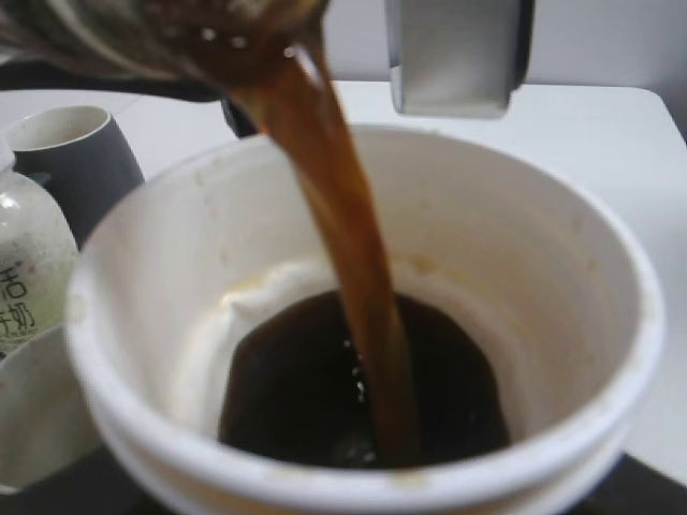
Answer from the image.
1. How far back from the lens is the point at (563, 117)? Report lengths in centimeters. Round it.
around 52 cm
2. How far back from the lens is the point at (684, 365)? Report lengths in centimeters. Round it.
around 28 cm
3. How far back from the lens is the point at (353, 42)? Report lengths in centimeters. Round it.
around 63 cm
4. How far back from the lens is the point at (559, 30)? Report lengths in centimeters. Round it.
around 56 cm
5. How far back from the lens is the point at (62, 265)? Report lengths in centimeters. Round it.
around 26 cm
